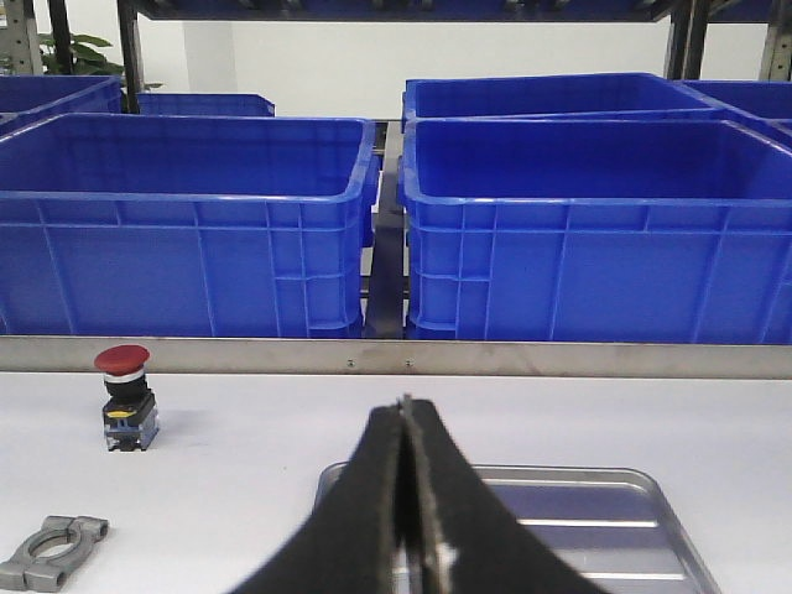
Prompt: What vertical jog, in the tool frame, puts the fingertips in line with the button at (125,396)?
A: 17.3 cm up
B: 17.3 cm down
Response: B

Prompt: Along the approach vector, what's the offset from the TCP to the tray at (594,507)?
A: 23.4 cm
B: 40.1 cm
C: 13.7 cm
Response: A

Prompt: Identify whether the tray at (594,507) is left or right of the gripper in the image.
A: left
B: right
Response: B

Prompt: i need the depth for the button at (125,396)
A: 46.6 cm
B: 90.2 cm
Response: A

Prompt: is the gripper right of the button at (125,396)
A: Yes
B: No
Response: A

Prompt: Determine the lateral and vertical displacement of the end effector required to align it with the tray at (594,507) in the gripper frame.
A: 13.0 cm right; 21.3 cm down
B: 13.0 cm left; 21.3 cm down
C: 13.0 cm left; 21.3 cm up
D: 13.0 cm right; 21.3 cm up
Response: A

